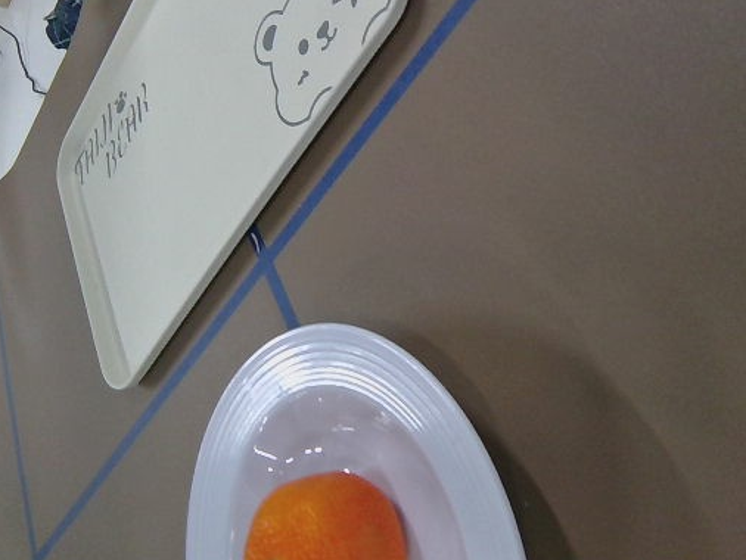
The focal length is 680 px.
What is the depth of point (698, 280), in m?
0.239
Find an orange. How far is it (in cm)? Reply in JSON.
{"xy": [322, 523], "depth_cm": 27.6}
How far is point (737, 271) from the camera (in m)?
0.231
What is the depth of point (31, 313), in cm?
65.3
